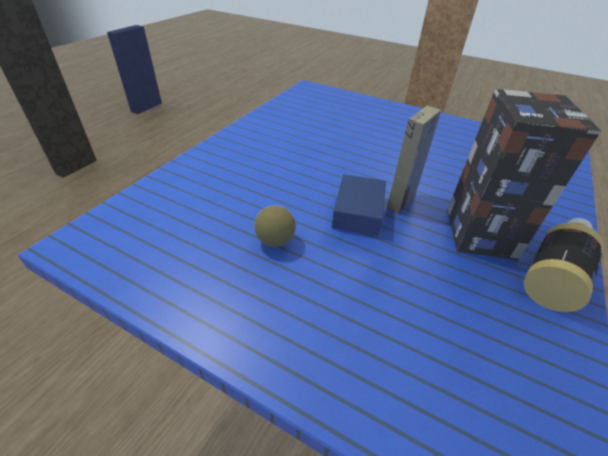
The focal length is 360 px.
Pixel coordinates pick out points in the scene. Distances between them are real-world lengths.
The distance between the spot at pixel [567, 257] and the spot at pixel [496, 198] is 0.101 m.
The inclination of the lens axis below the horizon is 42°.
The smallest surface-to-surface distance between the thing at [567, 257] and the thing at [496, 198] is 0.013 m.
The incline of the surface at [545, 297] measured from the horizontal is 90°.
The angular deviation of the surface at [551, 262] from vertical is 54°.
